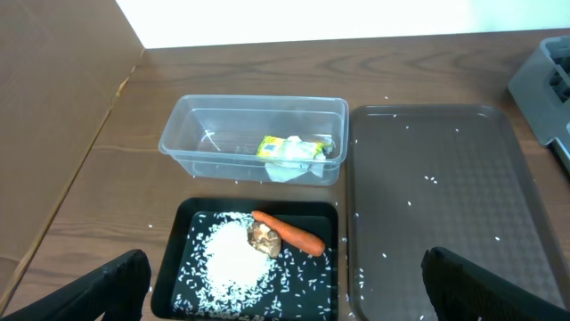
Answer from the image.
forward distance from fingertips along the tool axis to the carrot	288 millimetres.
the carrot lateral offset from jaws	Right by 11 millimetres.
